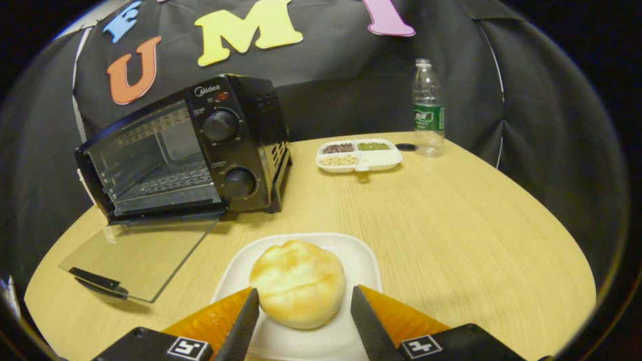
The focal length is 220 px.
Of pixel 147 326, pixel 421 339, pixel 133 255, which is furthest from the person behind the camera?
pixel 133 255

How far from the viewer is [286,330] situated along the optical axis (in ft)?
0.40

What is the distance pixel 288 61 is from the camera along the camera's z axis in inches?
22.20

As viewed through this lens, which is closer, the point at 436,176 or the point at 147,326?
the point at 147,326

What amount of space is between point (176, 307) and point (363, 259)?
19.8 cm

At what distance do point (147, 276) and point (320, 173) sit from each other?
334mm

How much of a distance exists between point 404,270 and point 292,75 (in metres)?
0.63

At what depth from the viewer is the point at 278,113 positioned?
38.6cm

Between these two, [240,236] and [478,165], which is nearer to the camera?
[240,236]

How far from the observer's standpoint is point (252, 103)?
0.769 feet

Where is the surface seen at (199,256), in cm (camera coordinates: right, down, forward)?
(-14.8, 10.2, 21.9)

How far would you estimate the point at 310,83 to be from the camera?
591mm

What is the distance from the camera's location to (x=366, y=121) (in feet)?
2.11

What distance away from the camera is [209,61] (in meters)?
0.55

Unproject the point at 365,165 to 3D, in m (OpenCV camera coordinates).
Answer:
(0.073, -0.028, 0.355)

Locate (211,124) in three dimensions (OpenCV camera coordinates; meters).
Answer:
(-0.110, -0.069, 0.196)

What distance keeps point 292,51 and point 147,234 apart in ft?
2.15

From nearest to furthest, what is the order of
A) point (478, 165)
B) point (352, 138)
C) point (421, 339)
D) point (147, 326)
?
point (421, 339), point (147, 326), point (478, 165), point (352, 138)

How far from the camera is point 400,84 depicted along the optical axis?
589 millimetres

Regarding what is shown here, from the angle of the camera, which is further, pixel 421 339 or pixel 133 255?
pixel 133 255

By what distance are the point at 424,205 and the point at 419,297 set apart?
14.6 centimetres

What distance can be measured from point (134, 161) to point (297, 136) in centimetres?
46.5

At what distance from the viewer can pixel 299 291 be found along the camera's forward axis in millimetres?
119
